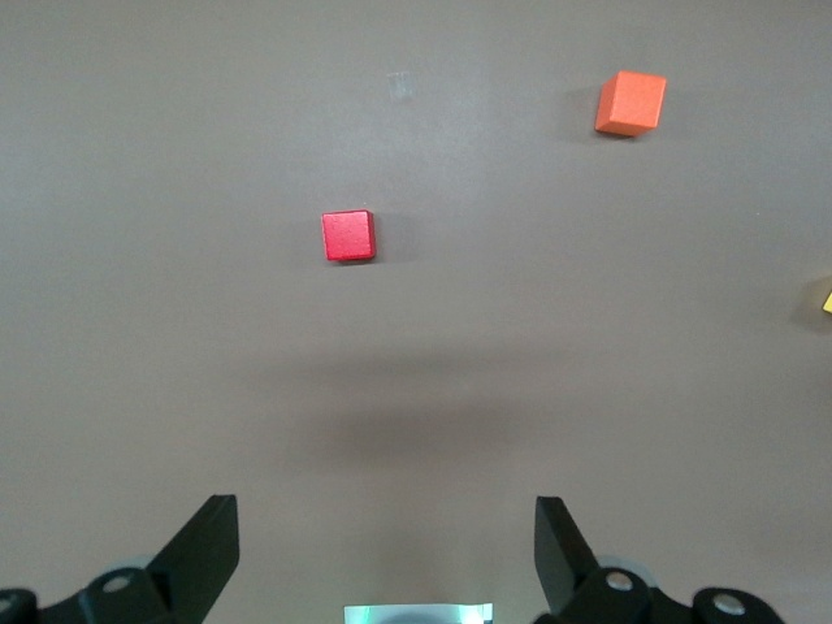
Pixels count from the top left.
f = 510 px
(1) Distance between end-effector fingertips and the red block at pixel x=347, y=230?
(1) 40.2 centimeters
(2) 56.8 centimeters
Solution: (1) 40.2 centimeters
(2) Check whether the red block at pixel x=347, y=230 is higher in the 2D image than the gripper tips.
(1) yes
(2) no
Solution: (1) yes
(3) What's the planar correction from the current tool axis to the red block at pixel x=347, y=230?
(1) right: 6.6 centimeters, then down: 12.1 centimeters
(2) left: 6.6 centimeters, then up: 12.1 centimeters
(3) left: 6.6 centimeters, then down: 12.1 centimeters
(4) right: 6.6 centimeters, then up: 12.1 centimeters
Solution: (2) left: 6.6 centimeters, then up: 12.1 centimeters
